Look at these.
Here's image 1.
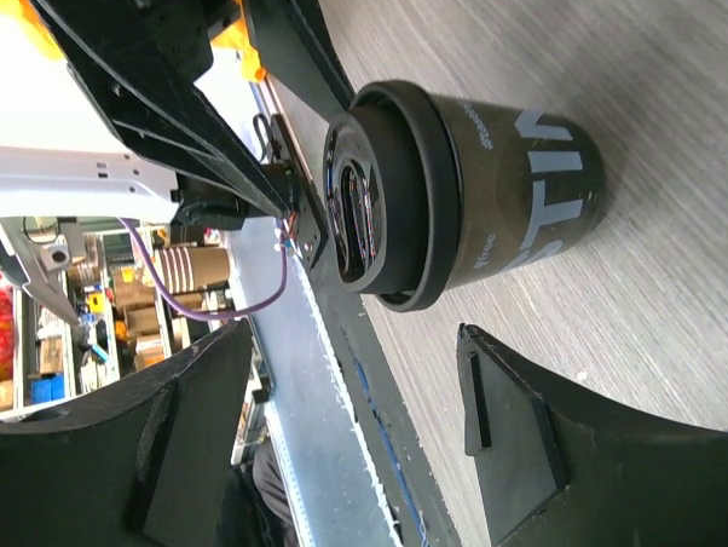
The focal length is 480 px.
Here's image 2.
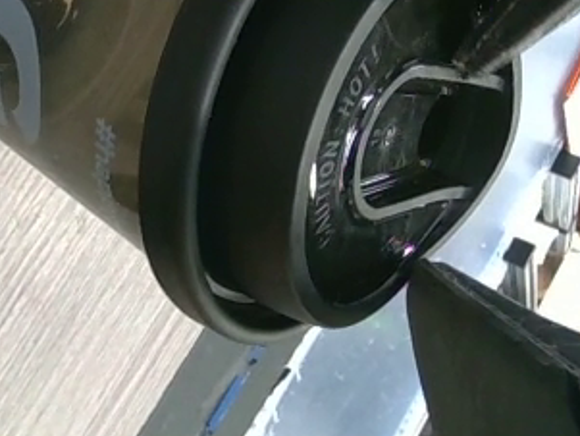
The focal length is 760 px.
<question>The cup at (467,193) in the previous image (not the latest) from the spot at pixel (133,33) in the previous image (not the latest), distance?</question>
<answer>roughly 12.1 cm</answer>
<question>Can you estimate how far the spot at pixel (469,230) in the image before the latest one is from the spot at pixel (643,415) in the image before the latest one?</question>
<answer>roughly 9.5 cm</answer>
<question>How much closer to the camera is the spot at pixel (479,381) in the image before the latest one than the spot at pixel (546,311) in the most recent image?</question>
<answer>94.2 cm</answer>
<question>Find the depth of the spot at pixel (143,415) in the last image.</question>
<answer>roughly 32.7 cm</answer>
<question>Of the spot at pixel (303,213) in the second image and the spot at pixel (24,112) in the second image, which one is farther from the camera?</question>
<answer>the spot at pixel (24,112) in the second image</answer>
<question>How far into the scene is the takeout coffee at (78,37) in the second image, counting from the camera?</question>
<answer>roughly 11.8 cm</answer>
